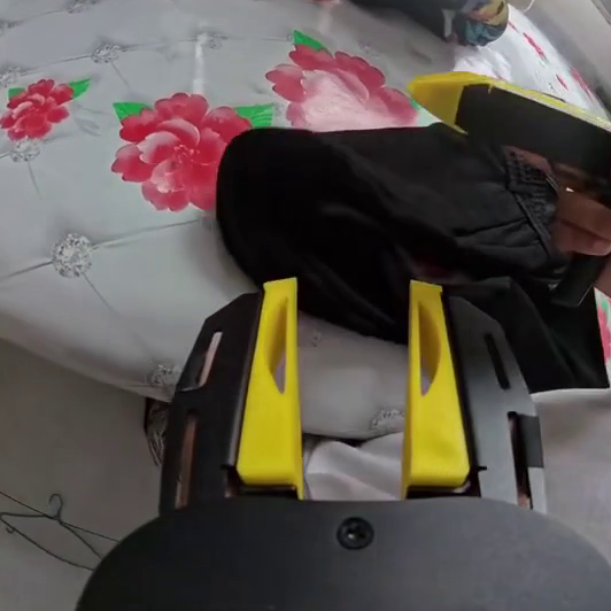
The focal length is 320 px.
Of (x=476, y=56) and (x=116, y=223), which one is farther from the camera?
(x=476, y=56)

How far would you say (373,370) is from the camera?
0.279m

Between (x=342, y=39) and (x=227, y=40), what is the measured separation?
0.566 feet

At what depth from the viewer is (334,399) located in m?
0.263

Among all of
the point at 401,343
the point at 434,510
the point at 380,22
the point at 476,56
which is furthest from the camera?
the point at 476,56

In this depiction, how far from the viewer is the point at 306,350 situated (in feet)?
0.836

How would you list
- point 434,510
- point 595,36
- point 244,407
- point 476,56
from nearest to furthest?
point 434,510 < point 244,407 < point 476,56 < point 595,36

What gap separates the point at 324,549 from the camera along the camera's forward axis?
0.047 meters

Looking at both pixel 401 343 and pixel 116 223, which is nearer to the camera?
pixel 116 223

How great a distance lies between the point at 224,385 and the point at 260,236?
0.183m

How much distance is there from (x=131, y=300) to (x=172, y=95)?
0.199 m

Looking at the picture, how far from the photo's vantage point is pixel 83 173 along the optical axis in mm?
221

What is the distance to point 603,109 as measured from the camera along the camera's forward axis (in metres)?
1.084

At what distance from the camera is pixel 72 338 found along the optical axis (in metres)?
0.201

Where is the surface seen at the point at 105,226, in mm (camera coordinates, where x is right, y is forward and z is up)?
(-155, 220, 56)

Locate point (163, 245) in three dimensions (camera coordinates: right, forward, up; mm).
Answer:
(-109, 234, 44)

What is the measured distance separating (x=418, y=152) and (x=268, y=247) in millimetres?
219

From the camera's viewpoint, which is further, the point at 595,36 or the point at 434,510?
the point at 595,36

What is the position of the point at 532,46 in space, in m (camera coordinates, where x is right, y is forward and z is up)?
(0.807, 0.752, 0.969)

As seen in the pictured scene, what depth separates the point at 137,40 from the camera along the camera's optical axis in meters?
0.255

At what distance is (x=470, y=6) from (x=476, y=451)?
25.77 inches

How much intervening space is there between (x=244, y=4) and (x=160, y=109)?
228 mm

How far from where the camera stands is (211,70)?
0.917 ft
